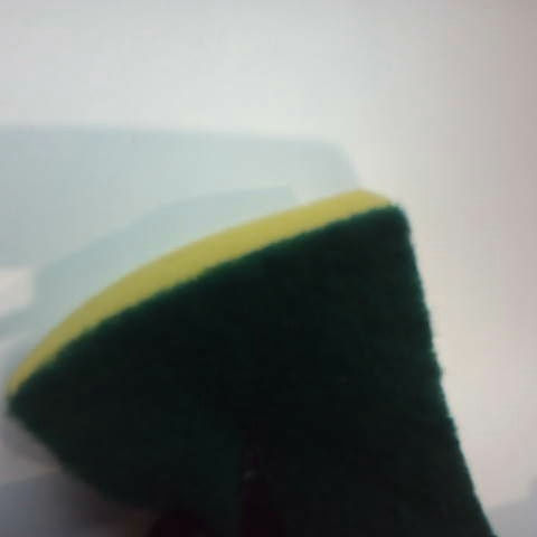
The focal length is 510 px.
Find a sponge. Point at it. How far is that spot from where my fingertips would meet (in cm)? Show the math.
Where the fingertips would meet: at (228, 473), depth ≈ 9.5 cm
Sponge: at (264, 355), depth ≈ 7.8 cm
Forward = object depth − fingertip depth = 7.8 − 9.5 = -1.7 cm
Right of the fingertips ≈ 0.7 cm
Down from the fingertips ≈ -2.5 cm
Distance = √(forward² + right² + down²) = √((-1.7)² + 0.7² + (-2.5)²) = 3.1 cm
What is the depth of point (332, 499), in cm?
8.4
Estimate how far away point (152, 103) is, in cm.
9.6
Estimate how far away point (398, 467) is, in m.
0.088
